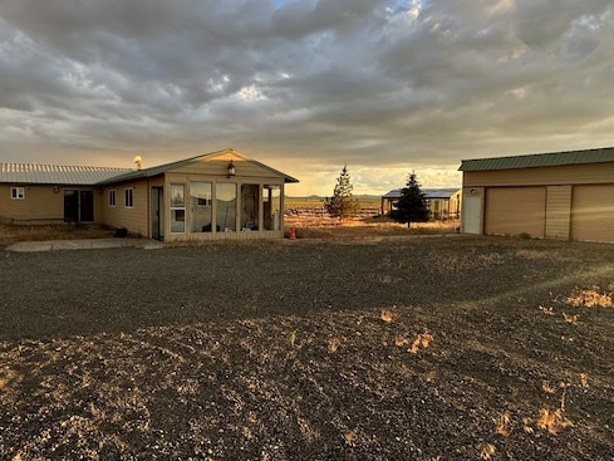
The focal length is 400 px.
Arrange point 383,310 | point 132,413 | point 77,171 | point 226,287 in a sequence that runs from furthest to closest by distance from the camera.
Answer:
point 77,171, point 226,287, point 383,310, point 132,413

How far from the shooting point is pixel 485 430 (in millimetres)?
3017

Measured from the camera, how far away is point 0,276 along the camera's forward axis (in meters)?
7.98

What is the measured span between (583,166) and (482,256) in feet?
27.2

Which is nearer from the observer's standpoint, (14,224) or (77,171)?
(14,224)

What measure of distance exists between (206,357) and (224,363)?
0.25 metres

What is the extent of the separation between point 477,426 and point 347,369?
4.13 ft

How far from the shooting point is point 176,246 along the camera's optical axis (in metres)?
13.6

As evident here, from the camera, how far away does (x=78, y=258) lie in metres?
10.8

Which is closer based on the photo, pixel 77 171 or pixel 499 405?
pixel 499 405

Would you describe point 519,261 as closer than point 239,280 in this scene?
No

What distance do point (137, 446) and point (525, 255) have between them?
12.6 meters

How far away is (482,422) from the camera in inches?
123

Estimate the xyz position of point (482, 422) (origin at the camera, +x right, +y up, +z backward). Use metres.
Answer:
(1.28, -1.41, -3.12)

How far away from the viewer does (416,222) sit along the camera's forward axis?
29.8 m

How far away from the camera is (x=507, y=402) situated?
3451 mm

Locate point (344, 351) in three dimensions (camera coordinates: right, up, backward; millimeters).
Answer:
(398, -1308, -4492)

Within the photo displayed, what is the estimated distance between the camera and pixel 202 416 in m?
3.05

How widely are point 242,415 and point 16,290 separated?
19.5 ft

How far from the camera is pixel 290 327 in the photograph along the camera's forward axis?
529 cm

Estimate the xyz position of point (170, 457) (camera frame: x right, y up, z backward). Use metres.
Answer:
(-0.87, -1.43, -2.56)

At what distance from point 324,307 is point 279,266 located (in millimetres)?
3787

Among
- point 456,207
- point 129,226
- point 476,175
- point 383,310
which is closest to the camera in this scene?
point 383,310
